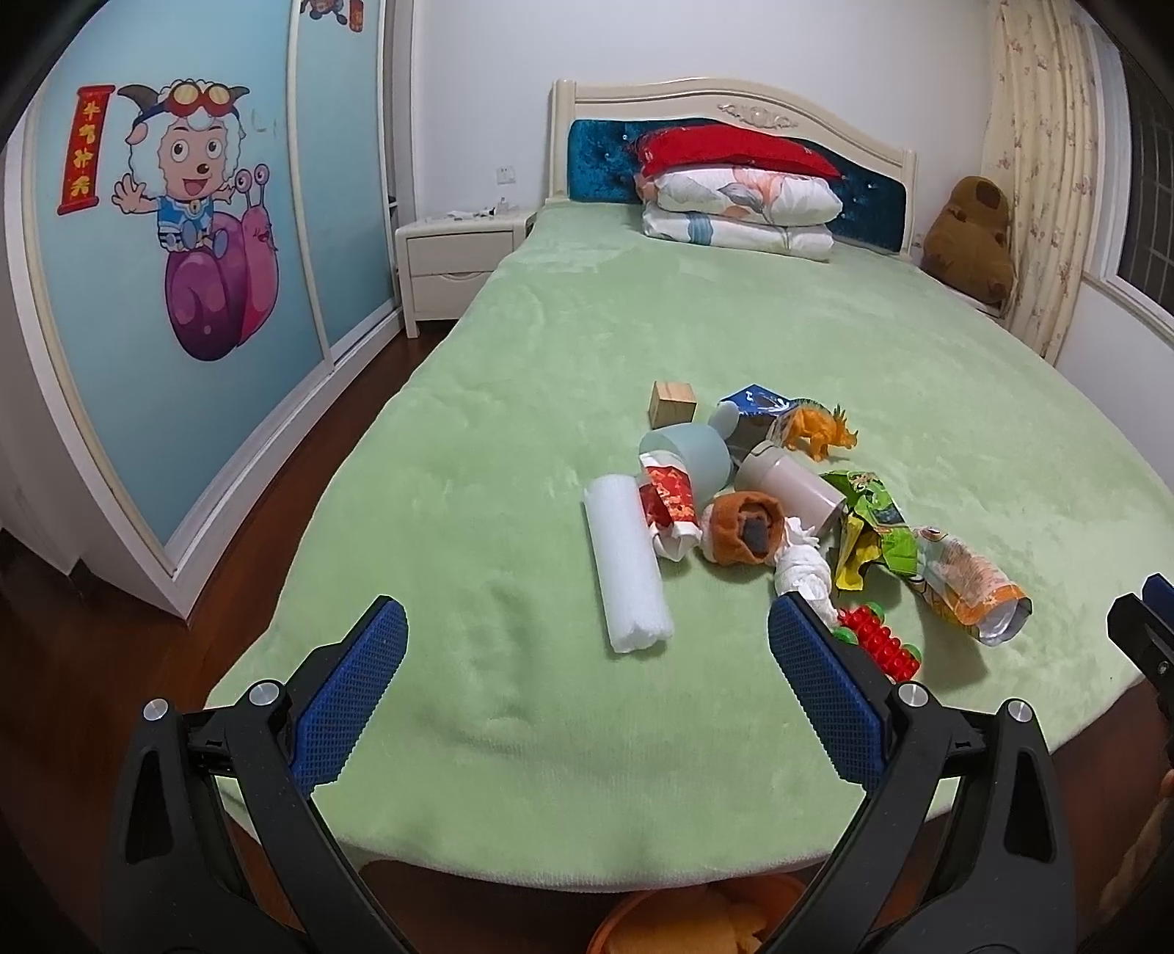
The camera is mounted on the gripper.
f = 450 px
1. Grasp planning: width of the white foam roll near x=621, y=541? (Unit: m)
0.035 metres
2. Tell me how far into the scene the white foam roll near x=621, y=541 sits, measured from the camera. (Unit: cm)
26.7 centimetres
